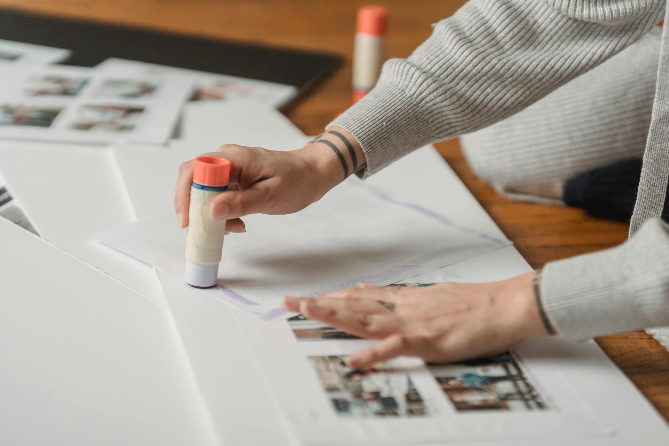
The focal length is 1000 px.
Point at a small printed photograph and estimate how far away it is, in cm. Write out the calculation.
Pixel: (487, 385)
Edge pixels: (430, 371), (544, 400)
Size in pixels = sqrt((544 - 430)**2 + (400 - 371)**2) = 118 px
True size ~ 7.9 cm
Distance from the camera = focal length * true size / size in pixels = 1000 * 7.9 / 118 = 66.9 cm
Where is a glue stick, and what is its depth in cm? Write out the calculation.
Pixel: (203, 223)
Edge pixels: (199, 287), (210, 156)
Size in pixels = sqrt((210 - 199)**2 + (287 - 156)**2) = 131 px
True size ~ 9.4 cm
Distance from the camera = focal length * true size / size in pixels = 1000 * 9.4 / 131 = 71.8 cm
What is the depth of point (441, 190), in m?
0.97
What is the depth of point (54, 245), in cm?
79.9
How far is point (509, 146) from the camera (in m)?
1.00
